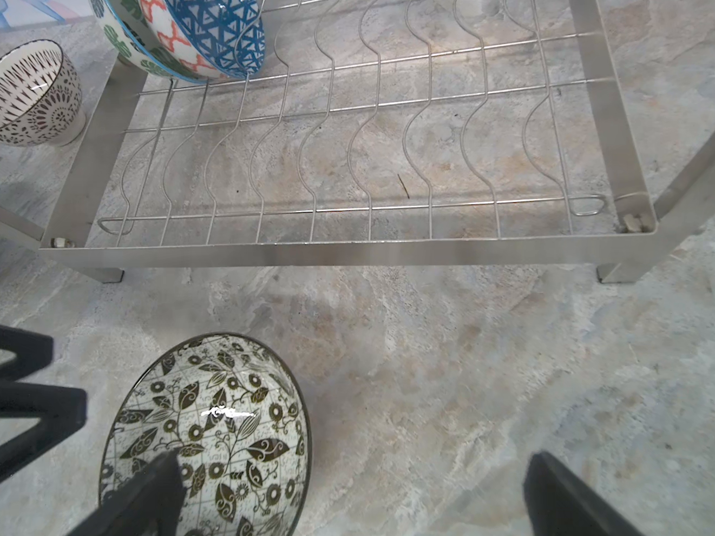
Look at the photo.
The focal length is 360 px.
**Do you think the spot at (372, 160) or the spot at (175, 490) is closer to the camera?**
The spot at (175, 490).

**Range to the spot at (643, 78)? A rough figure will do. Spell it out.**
Twenty-seven centimetres.

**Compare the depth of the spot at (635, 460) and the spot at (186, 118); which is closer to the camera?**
The spot at (635, 460).

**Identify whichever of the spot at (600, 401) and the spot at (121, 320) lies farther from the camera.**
The spot at (121, 320).

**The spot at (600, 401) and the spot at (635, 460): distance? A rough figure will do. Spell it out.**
Three centimetres.

